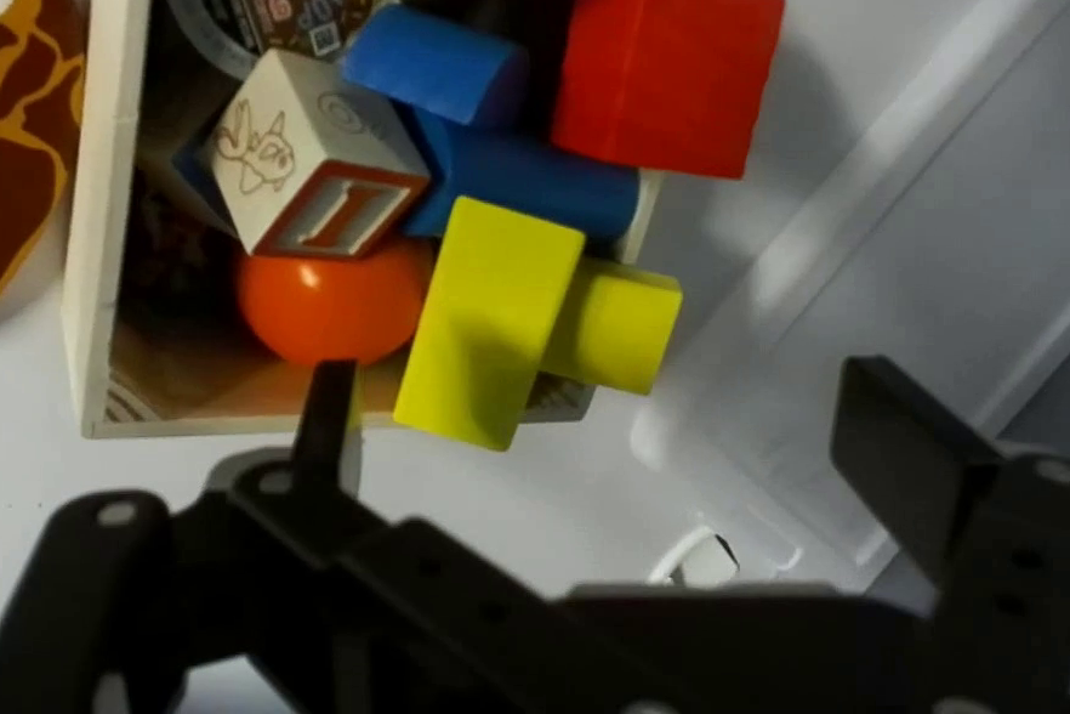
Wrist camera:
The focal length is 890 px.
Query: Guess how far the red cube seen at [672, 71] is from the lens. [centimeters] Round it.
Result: about 18 centimeters
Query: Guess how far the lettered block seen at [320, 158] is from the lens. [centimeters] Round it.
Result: about 16 centimeters
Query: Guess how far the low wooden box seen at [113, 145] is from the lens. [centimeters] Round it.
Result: about 16 centimeters
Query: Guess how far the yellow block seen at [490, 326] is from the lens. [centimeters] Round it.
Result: about 20 centimeters
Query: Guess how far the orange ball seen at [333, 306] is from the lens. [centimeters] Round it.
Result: about 20 centimeters
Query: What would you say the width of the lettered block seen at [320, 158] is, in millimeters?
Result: about 41 millimeters
